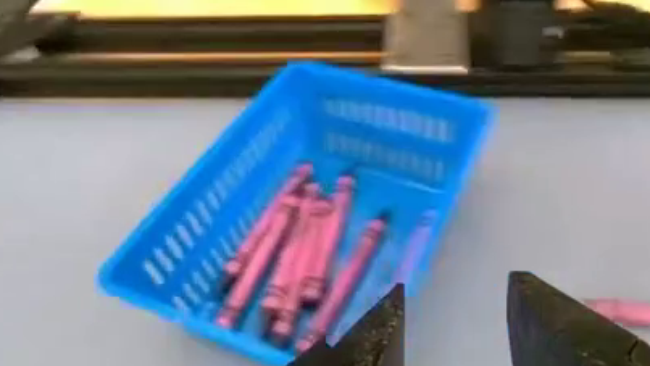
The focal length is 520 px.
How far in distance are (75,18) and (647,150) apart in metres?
0.410

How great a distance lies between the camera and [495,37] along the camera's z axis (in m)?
0.314

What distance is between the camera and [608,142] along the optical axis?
0.951 feet

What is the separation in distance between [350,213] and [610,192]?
141 millimetres

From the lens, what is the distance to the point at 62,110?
1.220 ft

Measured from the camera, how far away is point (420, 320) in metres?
0.232

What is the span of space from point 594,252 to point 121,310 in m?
0.230

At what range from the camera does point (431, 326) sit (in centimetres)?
22.9

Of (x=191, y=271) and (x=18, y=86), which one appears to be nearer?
(x=191, y=271)

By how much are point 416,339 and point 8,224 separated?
9.08 inches

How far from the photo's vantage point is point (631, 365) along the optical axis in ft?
0.196

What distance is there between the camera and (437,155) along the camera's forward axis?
0.269m

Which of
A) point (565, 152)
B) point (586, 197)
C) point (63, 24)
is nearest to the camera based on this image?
point (586, 197)

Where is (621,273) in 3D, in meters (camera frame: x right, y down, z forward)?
(0.142, 0.043, 0.232)

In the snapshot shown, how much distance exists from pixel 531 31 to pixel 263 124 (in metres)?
0.171

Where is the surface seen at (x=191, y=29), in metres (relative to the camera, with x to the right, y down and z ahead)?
(-0.095, -0.111, 0.400)

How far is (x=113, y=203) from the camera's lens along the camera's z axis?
0.308 metres

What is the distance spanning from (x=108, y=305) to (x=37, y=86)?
7.73 inches

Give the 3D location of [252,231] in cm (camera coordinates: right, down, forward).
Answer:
(-3.5, 2.5, 26.8)

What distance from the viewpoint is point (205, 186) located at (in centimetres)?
24.3

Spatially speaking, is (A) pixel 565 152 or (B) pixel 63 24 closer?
(A) pixel 565 152

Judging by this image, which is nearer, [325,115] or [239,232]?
[239,232]

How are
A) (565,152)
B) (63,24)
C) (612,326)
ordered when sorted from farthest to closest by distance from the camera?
1. (63,24)
2. (565,152)
3. (612,326)
